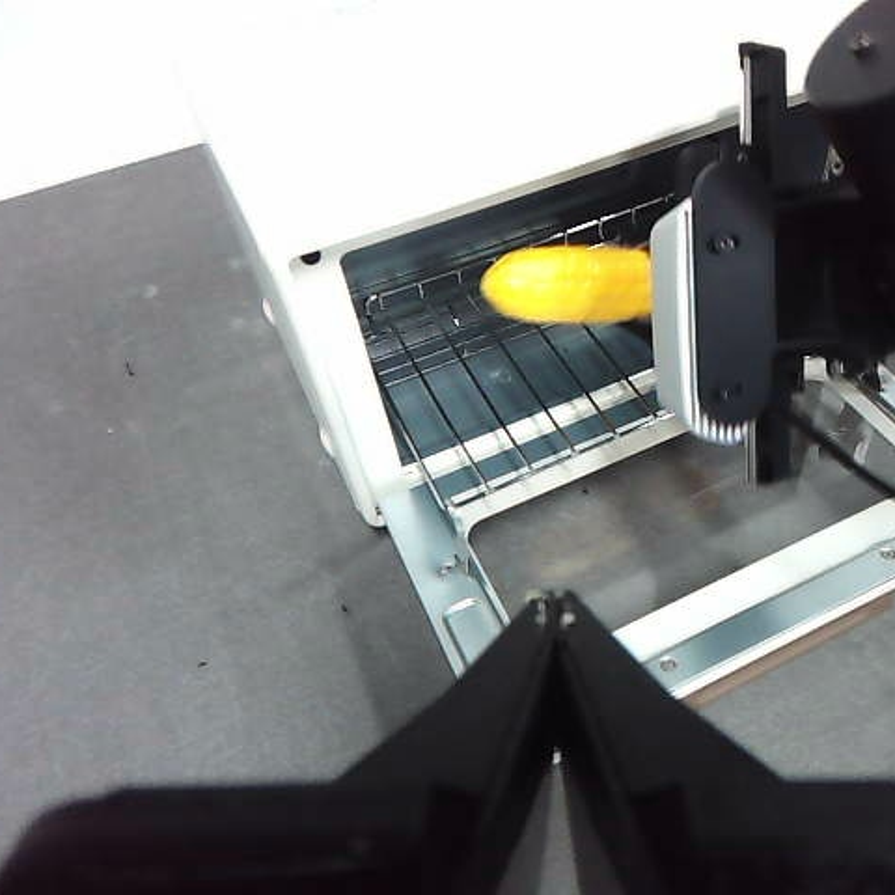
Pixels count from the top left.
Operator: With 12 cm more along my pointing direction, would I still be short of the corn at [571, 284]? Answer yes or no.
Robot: yes
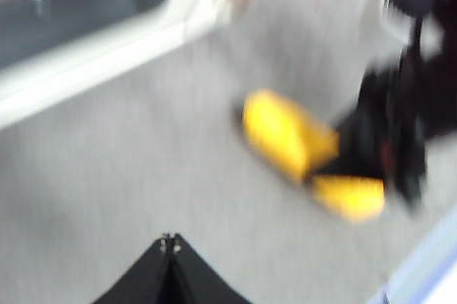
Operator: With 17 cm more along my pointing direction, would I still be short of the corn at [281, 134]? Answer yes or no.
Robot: yes
